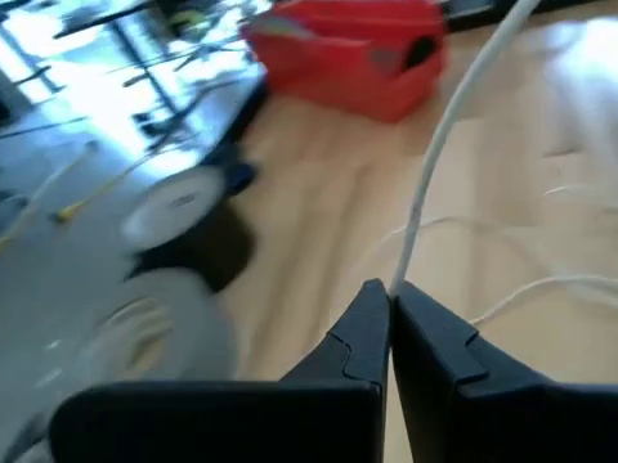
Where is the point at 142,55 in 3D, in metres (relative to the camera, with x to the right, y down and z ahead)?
(-1.157, -1.227, 3.005)

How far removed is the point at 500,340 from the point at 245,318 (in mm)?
202

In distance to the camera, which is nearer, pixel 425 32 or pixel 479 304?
pixel 479 304

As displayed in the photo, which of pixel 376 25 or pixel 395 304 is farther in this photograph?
pixel 376 25

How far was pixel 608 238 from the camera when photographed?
277 millimetres

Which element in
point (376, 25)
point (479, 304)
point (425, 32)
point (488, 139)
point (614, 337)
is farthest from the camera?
point (376, 25)

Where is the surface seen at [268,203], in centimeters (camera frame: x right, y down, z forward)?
(-4.3, -3.0, 46.1)

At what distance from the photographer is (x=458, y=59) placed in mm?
532

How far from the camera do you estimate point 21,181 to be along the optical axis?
10.830 ft

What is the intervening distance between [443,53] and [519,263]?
0.281 m

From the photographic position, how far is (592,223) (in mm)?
290

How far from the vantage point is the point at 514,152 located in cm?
37.4

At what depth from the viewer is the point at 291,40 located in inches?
19.97

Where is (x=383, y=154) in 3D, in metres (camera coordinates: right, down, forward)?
(0.081, -0.083, 0.446)

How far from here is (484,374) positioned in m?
0.058

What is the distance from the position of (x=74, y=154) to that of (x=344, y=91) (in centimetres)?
337.2

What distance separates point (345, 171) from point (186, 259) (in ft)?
0.622

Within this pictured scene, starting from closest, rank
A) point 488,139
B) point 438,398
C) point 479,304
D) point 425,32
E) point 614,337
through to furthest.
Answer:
point 438,398 < point 614,337 < point 479,304 < point 488,139 < point 425,32

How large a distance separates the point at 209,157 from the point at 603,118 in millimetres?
424

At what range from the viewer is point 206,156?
527mm

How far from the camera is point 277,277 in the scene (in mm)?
377

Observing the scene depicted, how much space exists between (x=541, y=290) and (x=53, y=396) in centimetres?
34.9

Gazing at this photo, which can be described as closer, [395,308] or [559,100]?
[395,308]
